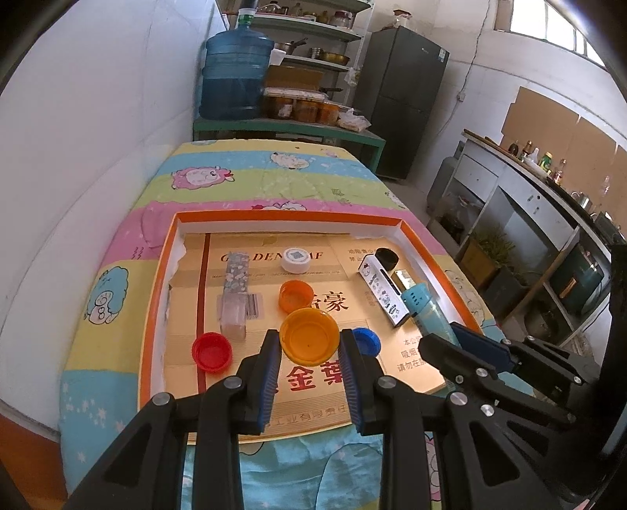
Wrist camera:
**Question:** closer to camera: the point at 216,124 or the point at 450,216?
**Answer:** The point at 216,124

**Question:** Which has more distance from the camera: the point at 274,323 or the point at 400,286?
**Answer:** The point at 400,286

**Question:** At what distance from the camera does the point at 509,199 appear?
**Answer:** 979 millimetres

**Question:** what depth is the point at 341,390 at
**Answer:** 170 millimetres

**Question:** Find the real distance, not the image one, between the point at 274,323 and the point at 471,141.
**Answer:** 1489 millimetres

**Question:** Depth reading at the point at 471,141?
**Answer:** 1003 millimetres

